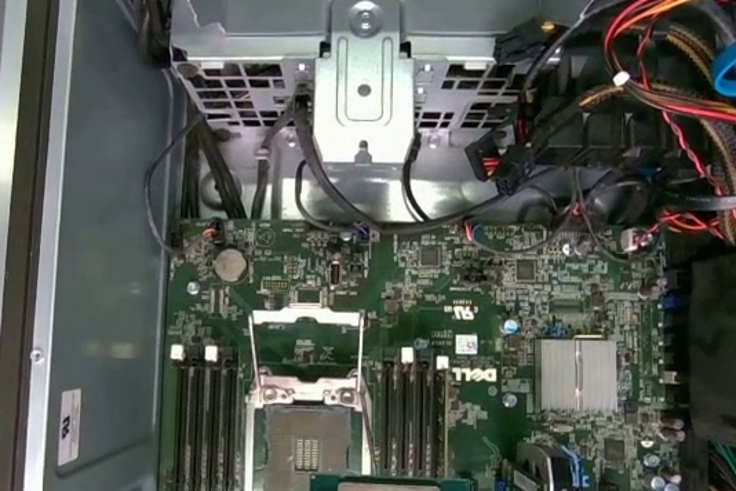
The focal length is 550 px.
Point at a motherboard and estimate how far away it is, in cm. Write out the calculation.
Position in the image: (498, 364)
Endpoints: (163, 408), (681, 428)
Size in pixels = √((681 − 163)² + (428 − 408)²) = 518 px
Real size ≈ 30.6 cm
Depth = focal length × real size ÷ size in pixels = 550 × 30.6 ÷ 518 = 32.5 cm
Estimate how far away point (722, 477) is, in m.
0.30
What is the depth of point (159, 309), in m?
0.33
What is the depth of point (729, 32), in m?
0.23
